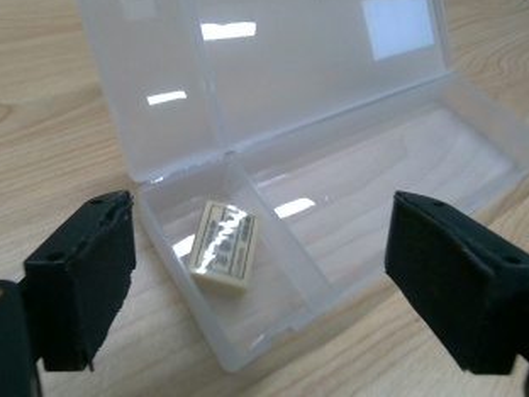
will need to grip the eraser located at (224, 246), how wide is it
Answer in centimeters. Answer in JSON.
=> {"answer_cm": 2.3}
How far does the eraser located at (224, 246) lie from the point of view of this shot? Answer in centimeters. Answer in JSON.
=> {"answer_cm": 14.0}
